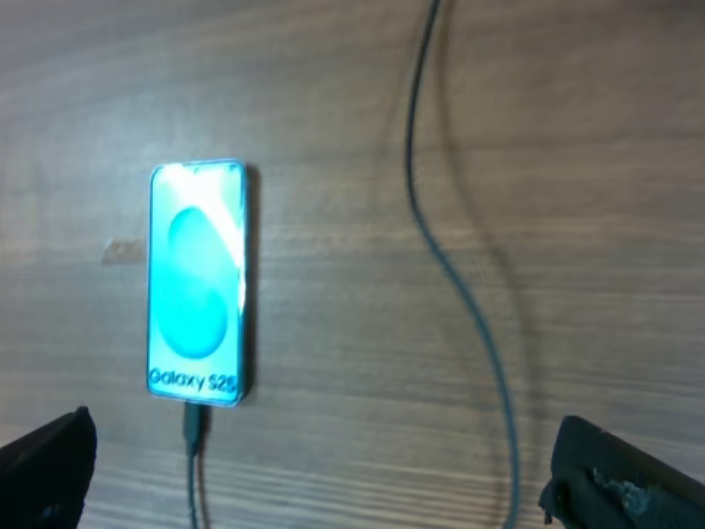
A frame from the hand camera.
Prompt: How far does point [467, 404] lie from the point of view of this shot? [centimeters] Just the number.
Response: 25

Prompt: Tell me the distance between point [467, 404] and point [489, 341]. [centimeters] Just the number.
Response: 3

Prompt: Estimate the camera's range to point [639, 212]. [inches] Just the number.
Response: 9

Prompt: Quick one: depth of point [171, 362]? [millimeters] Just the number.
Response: 291

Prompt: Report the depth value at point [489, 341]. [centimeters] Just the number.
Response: 25

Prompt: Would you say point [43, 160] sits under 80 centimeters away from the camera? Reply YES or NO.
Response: YES

